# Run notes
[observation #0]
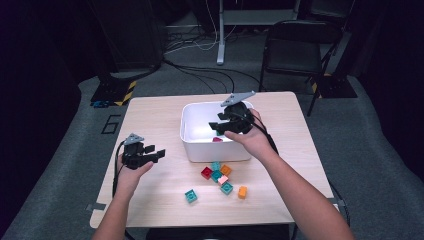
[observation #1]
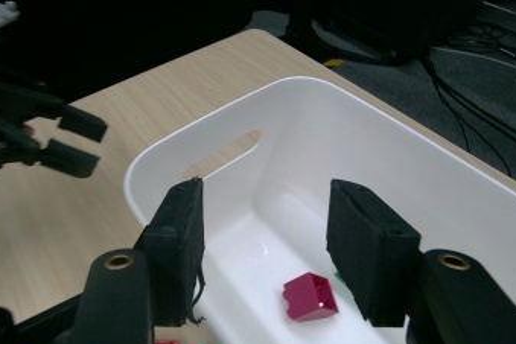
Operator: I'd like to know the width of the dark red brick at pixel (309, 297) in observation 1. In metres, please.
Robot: 0.038 m
